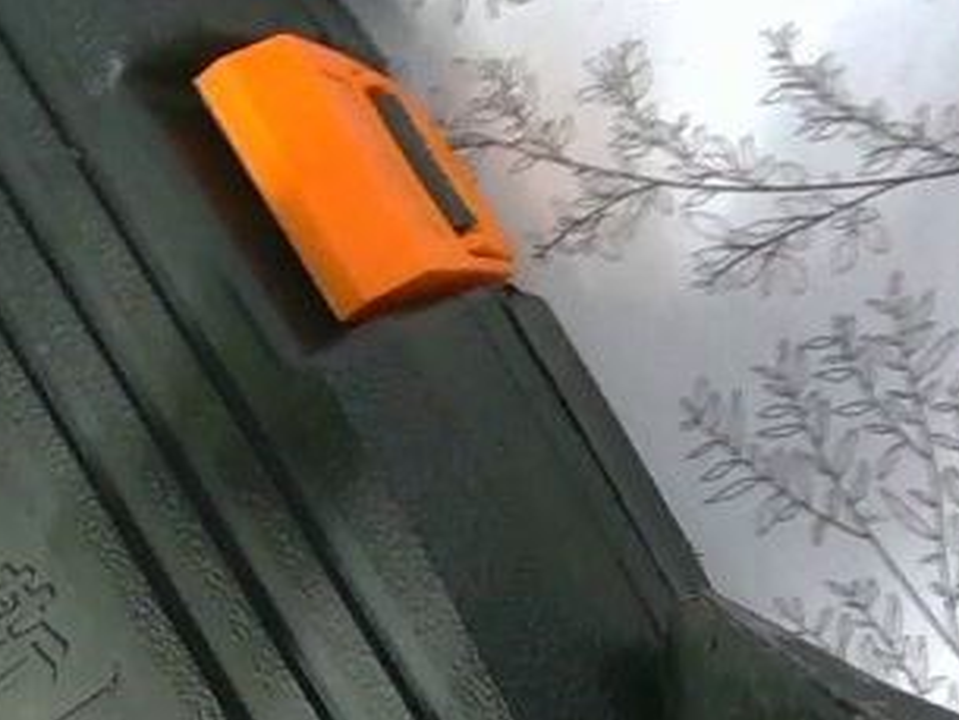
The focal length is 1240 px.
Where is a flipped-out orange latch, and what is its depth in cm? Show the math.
Position in the image: (382, 212)
Edge pixels: (276, 40), (434, 297)
Span in the image = √((434 - 276)² + (297 - 40)²) = 302 px
Physical span ≈ 3.7 cm
Depth = focal length · physical span / span in the image = 1240 · 3.7 / 302 = 15.2 cm
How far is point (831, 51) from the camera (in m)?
0.17
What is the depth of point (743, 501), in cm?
18.8
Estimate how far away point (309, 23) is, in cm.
16.8
